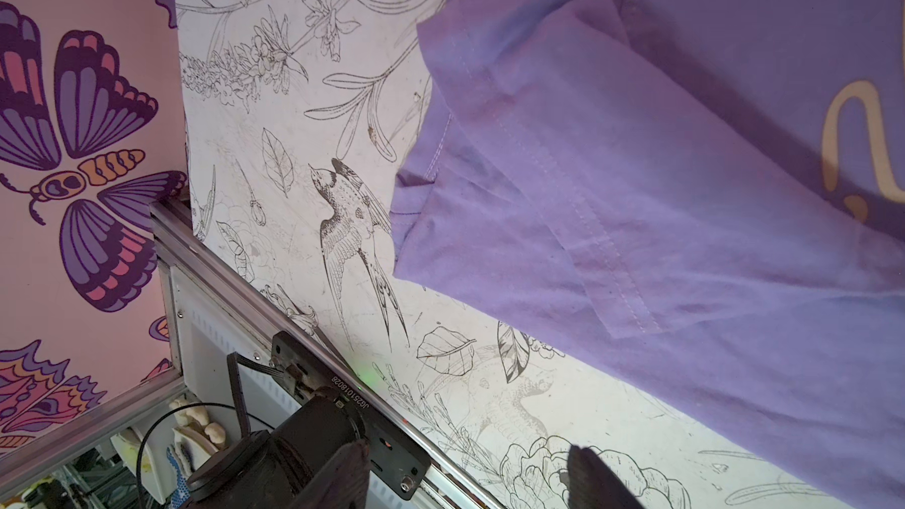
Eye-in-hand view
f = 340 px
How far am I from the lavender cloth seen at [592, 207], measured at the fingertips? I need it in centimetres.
12.8 centimetres

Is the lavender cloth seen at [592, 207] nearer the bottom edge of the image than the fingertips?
no

